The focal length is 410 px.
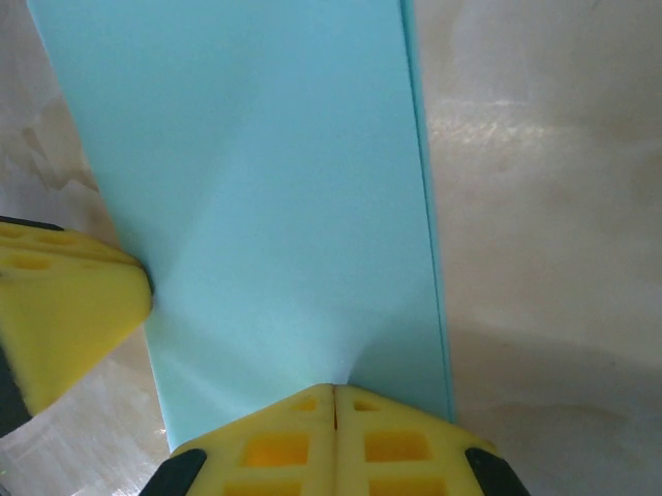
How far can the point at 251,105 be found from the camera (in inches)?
3.24

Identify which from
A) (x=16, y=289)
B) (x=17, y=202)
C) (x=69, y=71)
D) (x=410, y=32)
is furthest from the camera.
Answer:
(x=17, y=202)

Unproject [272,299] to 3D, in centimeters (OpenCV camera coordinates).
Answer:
(-1.4, 1.1, 9.6)

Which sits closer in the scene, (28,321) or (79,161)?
(28,321)

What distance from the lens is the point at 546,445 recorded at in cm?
7.0

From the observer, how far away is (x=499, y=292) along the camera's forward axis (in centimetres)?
6.7

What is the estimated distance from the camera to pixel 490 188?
0.06 metres

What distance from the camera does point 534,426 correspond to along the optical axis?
70 millimetres

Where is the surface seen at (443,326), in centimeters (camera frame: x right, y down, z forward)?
(2.0, 1.3, 7.4)

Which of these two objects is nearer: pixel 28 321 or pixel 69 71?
pixel 28 321

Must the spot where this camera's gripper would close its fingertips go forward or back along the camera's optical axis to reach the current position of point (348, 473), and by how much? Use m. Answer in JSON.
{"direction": "back", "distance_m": 0.035}

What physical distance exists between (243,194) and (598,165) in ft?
0.22

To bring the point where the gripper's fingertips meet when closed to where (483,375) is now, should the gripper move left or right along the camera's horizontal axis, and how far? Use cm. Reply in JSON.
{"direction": "right", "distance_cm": 2.7}

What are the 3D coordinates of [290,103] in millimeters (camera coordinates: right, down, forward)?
(-8, -28, 77)

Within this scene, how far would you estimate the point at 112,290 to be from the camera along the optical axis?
109 mm

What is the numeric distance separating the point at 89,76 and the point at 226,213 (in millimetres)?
57

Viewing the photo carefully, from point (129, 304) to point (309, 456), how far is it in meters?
0.08

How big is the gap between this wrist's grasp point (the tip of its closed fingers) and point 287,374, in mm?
15

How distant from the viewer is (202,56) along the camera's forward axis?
0.09 m

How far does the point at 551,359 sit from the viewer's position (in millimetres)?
65

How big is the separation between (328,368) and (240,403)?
0.124 feet

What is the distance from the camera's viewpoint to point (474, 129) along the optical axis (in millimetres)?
61

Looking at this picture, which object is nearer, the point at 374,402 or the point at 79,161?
the point at 374,402

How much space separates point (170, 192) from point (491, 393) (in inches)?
3.43

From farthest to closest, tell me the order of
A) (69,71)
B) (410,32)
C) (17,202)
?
(17,202), (69,71), (410,32)

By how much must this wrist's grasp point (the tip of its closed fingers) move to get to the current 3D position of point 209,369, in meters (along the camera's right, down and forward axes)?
(-0.036, -0.001, 0.025)

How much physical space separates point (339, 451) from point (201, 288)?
0.06 m
